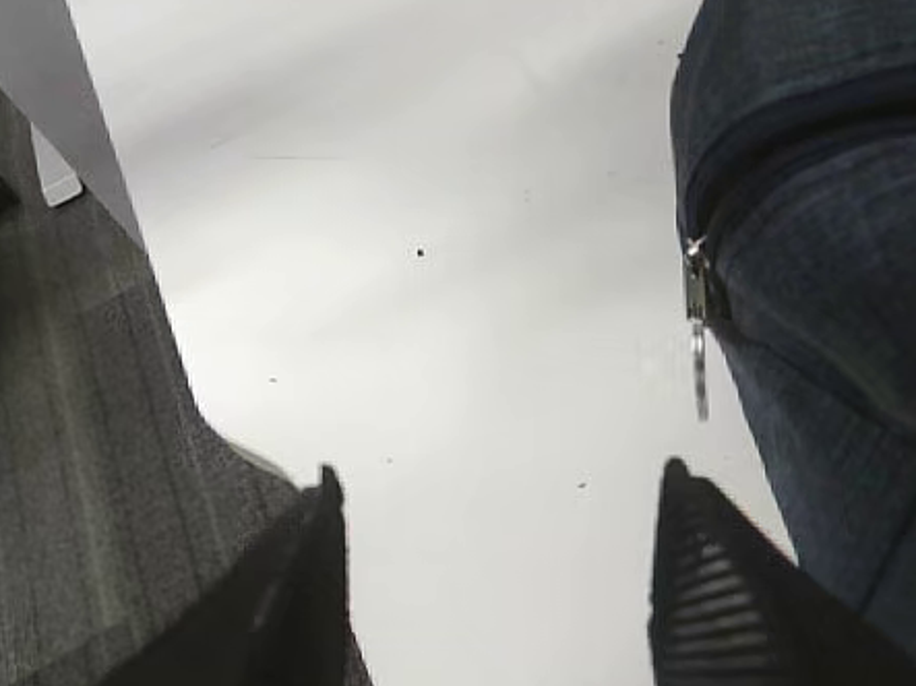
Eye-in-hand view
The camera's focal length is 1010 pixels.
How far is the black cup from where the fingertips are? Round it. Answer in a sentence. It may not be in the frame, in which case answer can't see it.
can't see it
